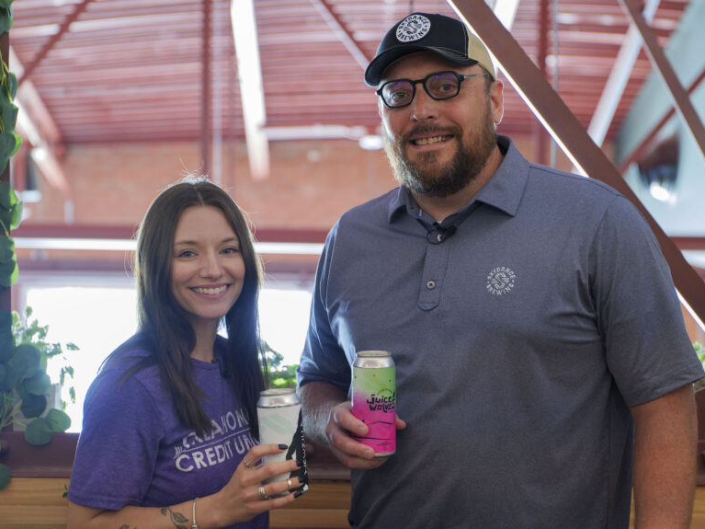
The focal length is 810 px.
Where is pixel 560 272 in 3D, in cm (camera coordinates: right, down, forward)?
(37, 1, 143)

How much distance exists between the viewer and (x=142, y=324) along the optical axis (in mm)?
1573

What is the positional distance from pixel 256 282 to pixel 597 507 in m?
0.80

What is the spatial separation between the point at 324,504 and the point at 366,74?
1043mm

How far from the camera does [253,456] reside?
1.32m

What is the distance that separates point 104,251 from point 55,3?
14.2 feet

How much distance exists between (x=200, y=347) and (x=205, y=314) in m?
0.10

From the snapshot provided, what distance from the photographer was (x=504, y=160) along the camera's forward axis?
1594 millimetres

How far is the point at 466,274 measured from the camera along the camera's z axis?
148 cm

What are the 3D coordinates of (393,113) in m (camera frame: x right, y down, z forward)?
(0.08, -0.29, 1.58)

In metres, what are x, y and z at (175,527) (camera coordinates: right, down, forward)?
(-0.31, 0.45, 1.39)

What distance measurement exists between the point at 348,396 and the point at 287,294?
381 inches

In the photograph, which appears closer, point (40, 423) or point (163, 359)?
point (163, 359)

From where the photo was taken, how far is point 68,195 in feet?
41.2

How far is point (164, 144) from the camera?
12536 millimetres

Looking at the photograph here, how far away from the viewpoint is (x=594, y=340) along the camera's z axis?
143 centimetres

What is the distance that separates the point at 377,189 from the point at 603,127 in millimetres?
3720

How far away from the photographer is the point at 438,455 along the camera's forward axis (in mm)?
1472

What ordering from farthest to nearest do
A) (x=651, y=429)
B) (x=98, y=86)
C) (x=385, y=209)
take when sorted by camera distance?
(x=98, y=86)
(x=385, y=209)
(x=651, y=429)

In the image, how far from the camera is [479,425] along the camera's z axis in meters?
1.45

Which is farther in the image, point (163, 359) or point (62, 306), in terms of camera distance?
point (62, 306)

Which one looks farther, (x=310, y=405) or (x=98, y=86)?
(x=98, y=86)

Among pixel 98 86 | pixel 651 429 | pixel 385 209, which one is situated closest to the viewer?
pixel 651 429
